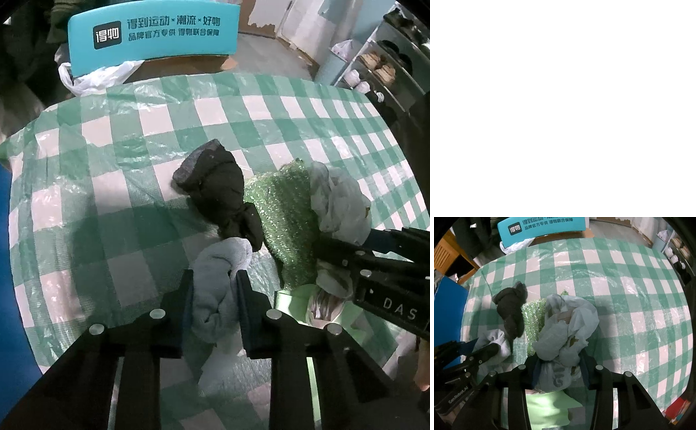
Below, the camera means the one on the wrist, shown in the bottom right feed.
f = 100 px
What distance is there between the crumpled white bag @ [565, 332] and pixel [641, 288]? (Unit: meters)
~0.174 meters
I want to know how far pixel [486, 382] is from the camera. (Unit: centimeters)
~5.0 centimeters
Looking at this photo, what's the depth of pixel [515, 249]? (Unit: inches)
~11.8 inches
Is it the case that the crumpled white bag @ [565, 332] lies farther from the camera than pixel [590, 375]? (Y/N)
Y
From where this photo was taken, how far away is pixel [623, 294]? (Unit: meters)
~0.146 meters
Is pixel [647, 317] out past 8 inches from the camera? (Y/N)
N
